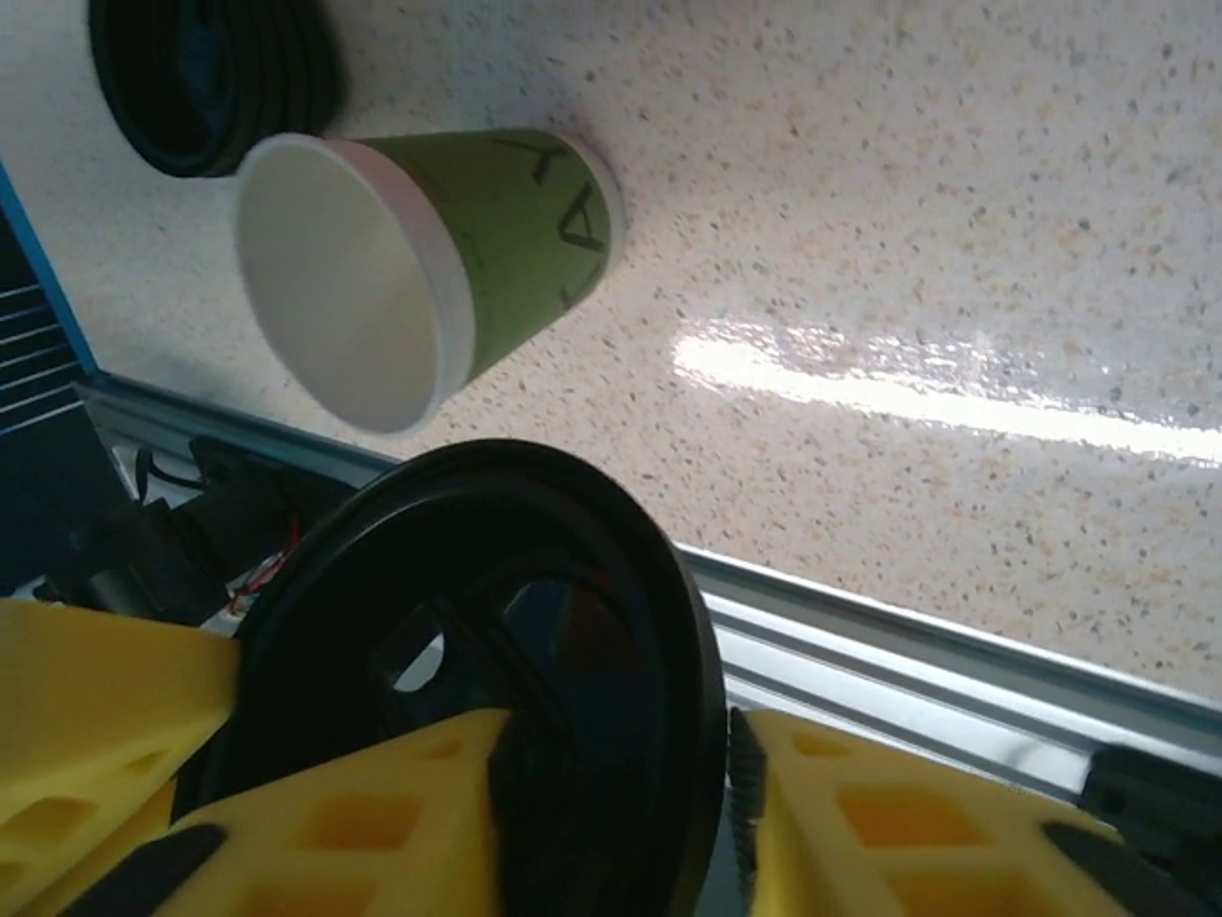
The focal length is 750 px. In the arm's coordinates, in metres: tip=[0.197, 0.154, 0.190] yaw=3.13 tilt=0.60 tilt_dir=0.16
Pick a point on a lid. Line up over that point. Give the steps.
Lid: pixel (476, 610)
Spot straight below the gripper: (633, 733)
Gap right in the image ≈ -0.039 m
Gap up in the image ≈ -0.008 m, ignoring height (the point only appears above the landing spot because of the viewpoint)
Image right, in the arm's axes = (cos(yaw), sin(yaw)) = (cos(3.13), sin(3.13)) = (-1.000, 0.012)
Image up, in the arm's axes = (-sin(yaw), cos(yaw)) = (-0.012, -1.000)
Move = gap right × image right + gap up × image up = -0.039 × (-1.000, 0.012) + (-0.008) × (-0.012, -1.000) = (0.039, 0.008) m
Target = tip + move = (0.197, 0.154) + (0.039, 0.008) = (0.236, 0.162) m
Length of the move = √(0.039² + 0.008²) = 0.040 m
Already lined up (within 0.02 m)? 0.040 ≥ 0.02, so no
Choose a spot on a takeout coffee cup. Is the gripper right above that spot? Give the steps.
Takeout coffee cup: pixel (440, 266)
Spot straight below the gripper: (633, 733)
Gap right in the image ≈ -0.109 m
Gap up in the image ≈ 0.022 m
Image right, in the arm's axes = (cos(yaw), sin(yaw)) = (cos(3.13), sin(3.13)) = (-1.000, 0.012)
Image up, in the arm's axes = (-sin(yaw), cos(yaw)) = (-0.012, -1.000)
Move = gap right × image right + gap up × image up = -0.109 × (-1.000, 0.012) + 0.022 × (-0.012, -1.000) = (0.109, -0.023) m
Target = tip + move = (0.197, 0.154) + (0.109, -0.023) = (0.306, 0.131) m
Length of the move = √(0.109² + (-0.023)²) = 0.111 m
Lined up (within 0.02 m)? 0.111 ≥ 0.02, so no
